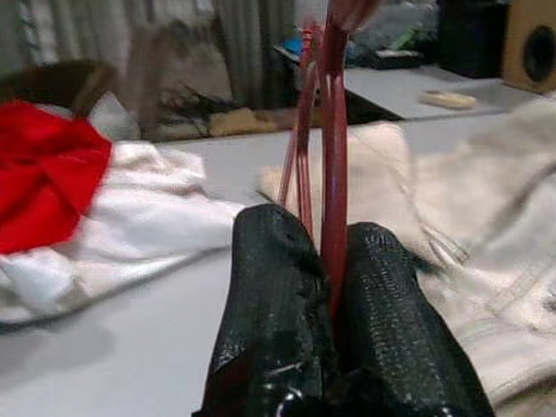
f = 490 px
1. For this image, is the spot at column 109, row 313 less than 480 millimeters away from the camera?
yes
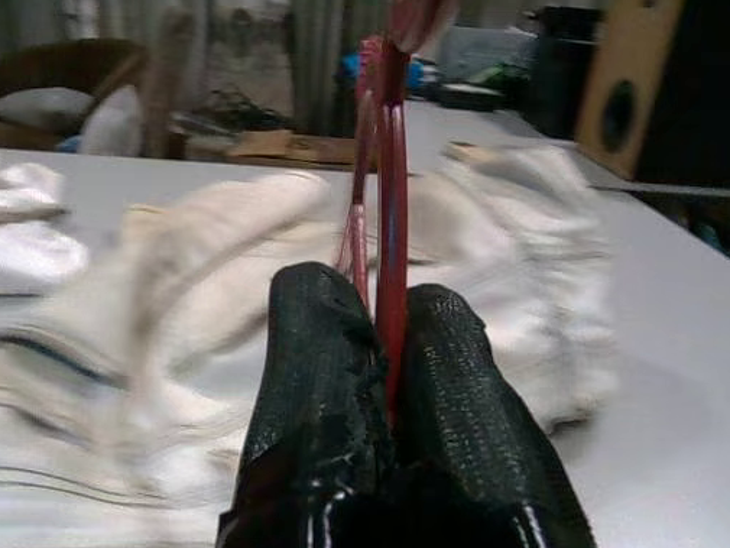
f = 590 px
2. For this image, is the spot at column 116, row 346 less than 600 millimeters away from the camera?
yes
